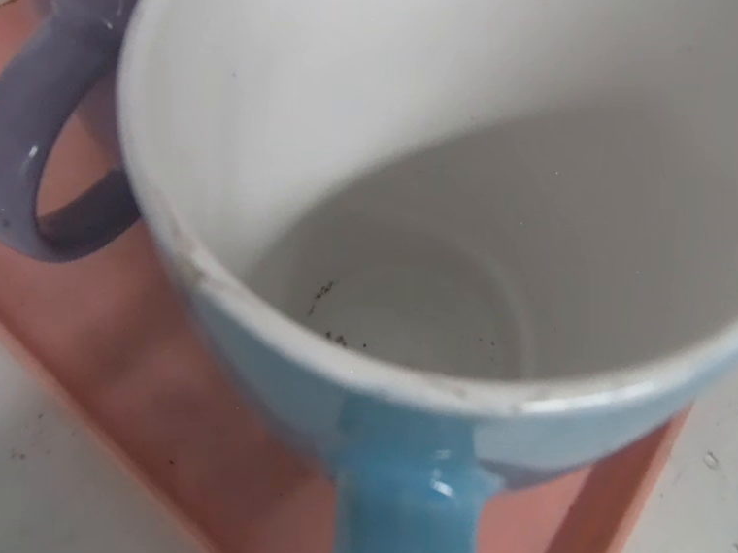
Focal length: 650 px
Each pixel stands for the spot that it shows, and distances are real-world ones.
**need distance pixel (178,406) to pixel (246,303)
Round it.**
roughly 11 centimeters

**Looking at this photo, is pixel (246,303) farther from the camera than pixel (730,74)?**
no

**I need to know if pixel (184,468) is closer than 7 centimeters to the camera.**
no

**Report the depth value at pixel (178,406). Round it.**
roughly 16 centimeters

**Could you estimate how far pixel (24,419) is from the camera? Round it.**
roughly 16 centimeters

